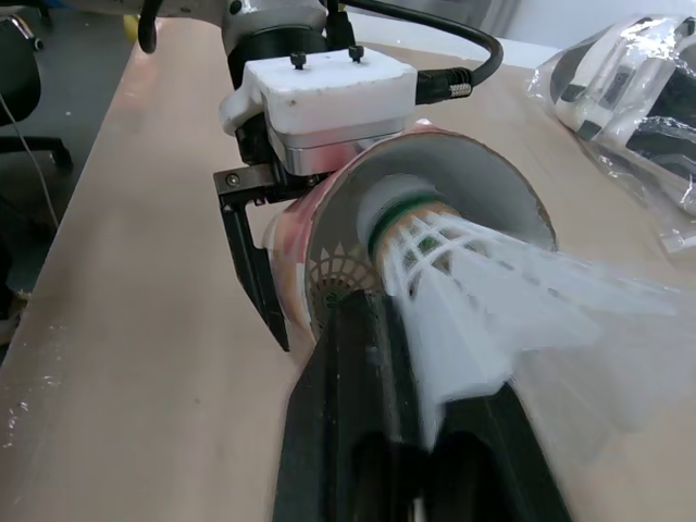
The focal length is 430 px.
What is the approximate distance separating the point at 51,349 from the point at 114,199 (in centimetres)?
10.8

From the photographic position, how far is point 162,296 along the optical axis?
22.8 cm

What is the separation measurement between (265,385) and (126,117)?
0.251 metres

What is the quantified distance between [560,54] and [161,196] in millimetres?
513

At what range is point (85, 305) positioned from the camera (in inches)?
8.46

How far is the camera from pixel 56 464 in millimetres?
166

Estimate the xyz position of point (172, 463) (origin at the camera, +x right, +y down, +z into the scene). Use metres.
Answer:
(-0.073, 0.083, 0.175)

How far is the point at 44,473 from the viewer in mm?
163

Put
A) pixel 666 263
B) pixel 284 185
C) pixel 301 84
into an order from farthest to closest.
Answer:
1. pixel 666 263
2. pixel 284 185
3. pixel 301 84

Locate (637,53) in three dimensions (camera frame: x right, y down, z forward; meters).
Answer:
(0.295, -0.215, 0.432)

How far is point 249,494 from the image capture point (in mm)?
173

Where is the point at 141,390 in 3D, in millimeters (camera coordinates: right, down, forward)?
(-94, 58, 192)

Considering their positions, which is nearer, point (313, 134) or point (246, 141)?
point (313, 134)

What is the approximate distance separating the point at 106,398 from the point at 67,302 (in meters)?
0.059

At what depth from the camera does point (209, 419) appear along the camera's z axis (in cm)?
19.0

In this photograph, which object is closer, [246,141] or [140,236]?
[246,141]

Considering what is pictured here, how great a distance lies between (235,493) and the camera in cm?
17.3

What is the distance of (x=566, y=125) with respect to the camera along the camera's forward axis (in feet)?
1.697

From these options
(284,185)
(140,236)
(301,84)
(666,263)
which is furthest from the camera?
(666,263)

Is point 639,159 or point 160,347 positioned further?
point 639,159

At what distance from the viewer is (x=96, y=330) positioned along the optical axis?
0.680 ft

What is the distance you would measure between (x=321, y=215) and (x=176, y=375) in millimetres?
128
